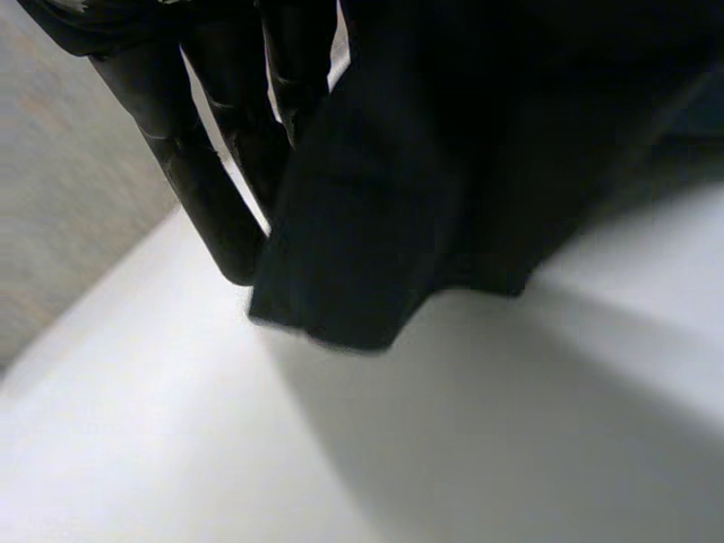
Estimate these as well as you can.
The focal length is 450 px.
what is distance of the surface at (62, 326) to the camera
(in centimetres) 47.4 centimetres
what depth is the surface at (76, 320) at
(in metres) 0.462 metres
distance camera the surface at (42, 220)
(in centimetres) 46.5 centimetres
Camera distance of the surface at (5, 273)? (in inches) 18.2 inches
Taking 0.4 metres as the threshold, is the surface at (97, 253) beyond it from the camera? yes
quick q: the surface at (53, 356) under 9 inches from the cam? no
